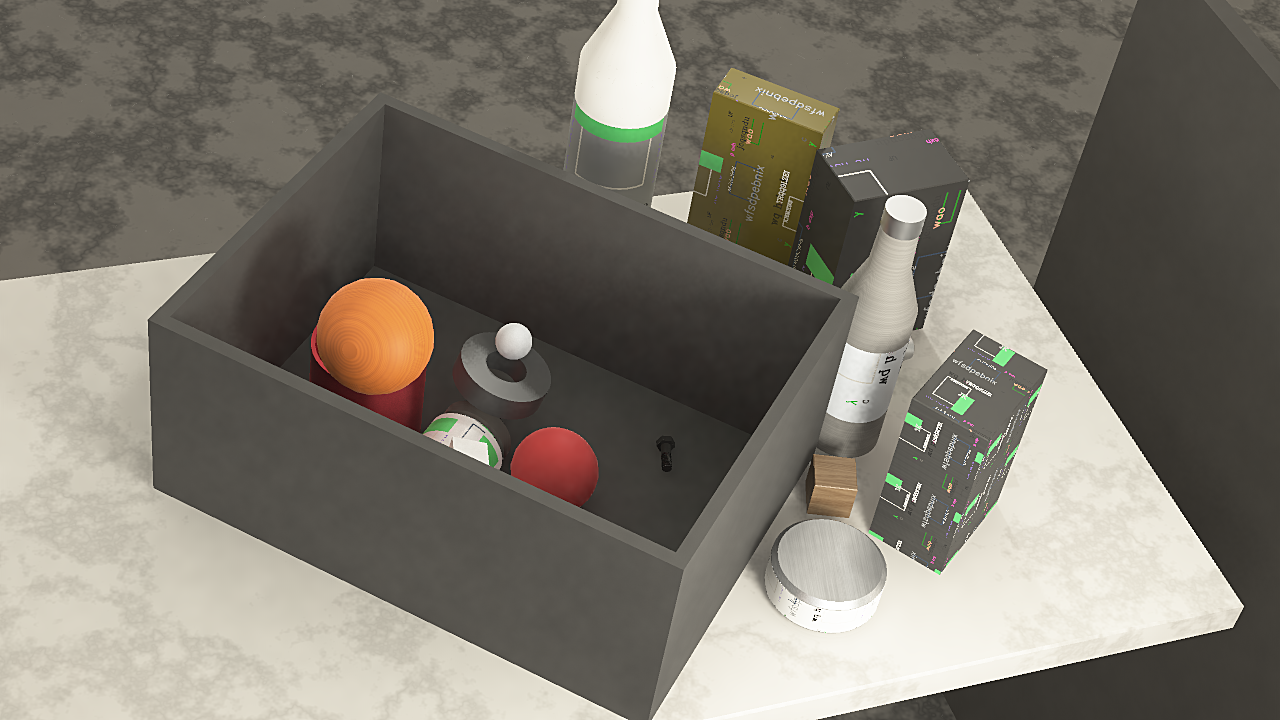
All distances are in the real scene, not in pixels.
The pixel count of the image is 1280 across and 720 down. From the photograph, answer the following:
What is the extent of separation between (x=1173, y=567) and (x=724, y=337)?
385 millimetres

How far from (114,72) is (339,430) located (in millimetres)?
1805

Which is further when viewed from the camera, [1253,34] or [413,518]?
[1253,34]

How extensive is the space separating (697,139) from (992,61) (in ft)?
1.799

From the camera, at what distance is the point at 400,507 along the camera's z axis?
1.437 metres

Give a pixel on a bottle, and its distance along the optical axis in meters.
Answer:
(875, 333), 1.576 meters

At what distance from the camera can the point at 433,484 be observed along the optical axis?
1.406 meters

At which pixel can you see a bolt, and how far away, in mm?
(665,451), 1632 mm

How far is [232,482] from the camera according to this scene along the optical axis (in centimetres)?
150.6

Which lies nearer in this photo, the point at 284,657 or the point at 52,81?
the point at 284,657

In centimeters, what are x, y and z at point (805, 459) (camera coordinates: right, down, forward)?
(12.6, 7.6, 163.6)

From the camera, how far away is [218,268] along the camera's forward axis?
1.480 metres

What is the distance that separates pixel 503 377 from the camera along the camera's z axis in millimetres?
1678

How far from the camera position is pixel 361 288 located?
1.482 m

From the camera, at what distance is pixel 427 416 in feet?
5.372

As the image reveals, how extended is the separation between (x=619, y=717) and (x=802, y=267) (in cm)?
44.1

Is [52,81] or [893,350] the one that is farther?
[52,81]

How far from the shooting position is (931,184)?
65.44 inches

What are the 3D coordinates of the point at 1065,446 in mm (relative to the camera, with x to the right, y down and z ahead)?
(339, 69, 1713)
